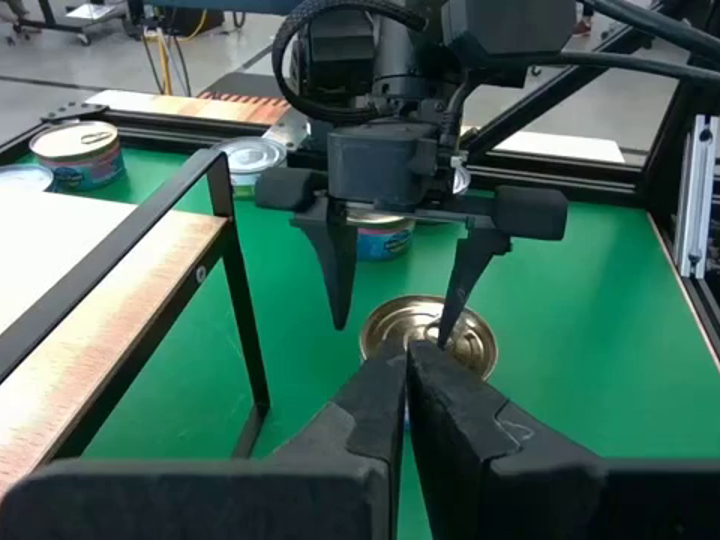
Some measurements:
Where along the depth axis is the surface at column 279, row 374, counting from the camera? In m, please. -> 0.332 m.
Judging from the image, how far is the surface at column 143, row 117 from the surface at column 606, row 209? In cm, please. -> 56.6 cm.
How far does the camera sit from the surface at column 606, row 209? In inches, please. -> 19.9 in.
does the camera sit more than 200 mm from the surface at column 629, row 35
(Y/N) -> Y.
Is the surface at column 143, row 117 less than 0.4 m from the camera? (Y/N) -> N.
